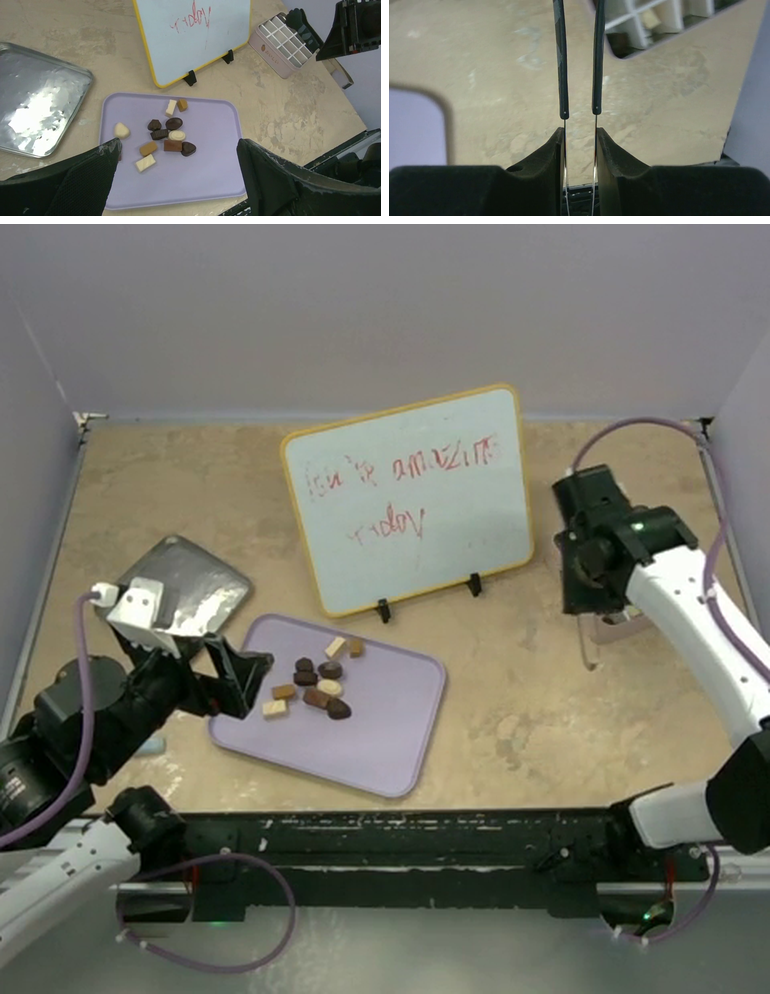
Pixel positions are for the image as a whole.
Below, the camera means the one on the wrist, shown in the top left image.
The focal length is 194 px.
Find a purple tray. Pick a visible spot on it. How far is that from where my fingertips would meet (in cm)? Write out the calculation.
Where the fingertips would meet: at (182, 142), depth: about 14.8 cm
Purple tray: at (211, 171), depth: about 40.6 cm
Ahead = object depth - fingertip depth = 40.6 - 14.8 = 25.8 cm
Right of the fingertips: about 4.6 cm
Down from the fingertips: about 10.4 cm
Straight-line distance = sqrt(ahead^2 + right^2 + down^2) = sqrt(25.8^2 + 4.6^2 + 10.4^2) = 28.2 cm
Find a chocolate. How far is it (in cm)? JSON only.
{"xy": [172, 136], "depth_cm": 39.6}
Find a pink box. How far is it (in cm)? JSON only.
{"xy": [275, 55], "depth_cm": 58.2}
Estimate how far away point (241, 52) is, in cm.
59.4
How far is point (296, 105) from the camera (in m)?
0.579
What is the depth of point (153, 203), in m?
0.345
